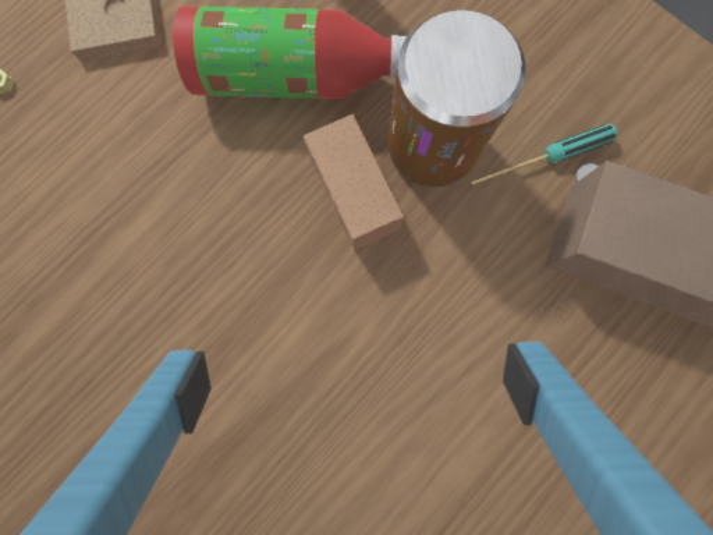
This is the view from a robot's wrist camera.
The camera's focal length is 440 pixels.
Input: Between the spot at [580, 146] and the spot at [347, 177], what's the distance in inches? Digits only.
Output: 7
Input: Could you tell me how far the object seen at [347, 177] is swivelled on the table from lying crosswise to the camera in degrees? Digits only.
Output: 65
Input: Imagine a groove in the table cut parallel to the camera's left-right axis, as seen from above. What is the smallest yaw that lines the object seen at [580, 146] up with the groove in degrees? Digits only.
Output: 20
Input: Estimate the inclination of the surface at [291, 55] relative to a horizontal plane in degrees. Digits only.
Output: 35
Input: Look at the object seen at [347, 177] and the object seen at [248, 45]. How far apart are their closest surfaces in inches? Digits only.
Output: 1
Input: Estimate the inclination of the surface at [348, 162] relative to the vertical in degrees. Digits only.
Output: 90
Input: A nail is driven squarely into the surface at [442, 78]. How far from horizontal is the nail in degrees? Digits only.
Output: 90
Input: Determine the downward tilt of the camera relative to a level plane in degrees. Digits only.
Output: 81
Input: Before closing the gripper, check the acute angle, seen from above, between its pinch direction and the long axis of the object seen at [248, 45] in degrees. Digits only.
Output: 4
